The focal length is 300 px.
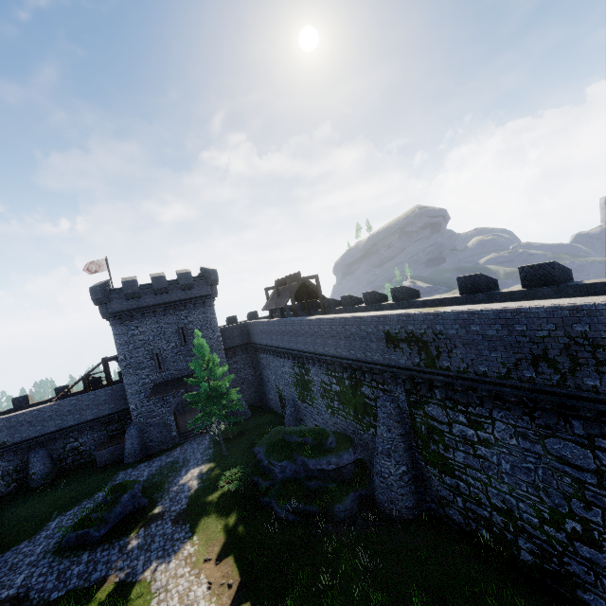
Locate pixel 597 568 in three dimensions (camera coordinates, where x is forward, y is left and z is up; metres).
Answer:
(9.32, -9.07, -8.17)

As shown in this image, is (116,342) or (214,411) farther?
(116,342)

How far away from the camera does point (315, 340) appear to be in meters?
21.8

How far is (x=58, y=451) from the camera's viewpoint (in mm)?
29594

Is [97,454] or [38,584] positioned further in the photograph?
[97,454]

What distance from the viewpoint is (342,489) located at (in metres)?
16.9

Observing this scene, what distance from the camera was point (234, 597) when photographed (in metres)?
12.9

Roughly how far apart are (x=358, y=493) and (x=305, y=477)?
10.2ft

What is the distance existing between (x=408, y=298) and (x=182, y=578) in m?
18.8

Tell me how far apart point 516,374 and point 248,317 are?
3561 centimetres

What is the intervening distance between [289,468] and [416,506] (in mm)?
7220

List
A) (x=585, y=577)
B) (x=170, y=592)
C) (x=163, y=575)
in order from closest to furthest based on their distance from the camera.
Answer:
(x=585, y=577) < (x=170, y=592) < (x=163, y=575)

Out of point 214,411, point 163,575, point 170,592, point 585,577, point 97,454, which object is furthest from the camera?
point 97,454

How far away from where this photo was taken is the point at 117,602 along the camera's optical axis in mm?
13836

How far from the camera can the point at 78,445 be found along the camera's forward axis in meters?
30.3

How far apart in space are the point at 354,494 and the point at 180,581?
9254mm

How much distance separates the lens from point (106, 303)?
2869cm

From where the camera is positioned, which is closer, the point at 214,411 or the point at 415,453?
the point at 415,453

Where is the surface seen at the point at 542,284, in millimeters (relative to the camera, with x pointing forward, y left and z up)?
(12430, -9808, 757)

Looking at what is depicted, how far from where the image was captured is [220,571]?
14430mm

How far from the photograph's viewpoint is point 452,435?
523 inches

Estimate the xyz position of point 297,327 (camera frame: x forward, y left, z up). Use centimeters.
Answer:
(2408, 41, -192)

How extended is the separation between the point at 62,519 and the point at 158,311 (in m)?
17.4
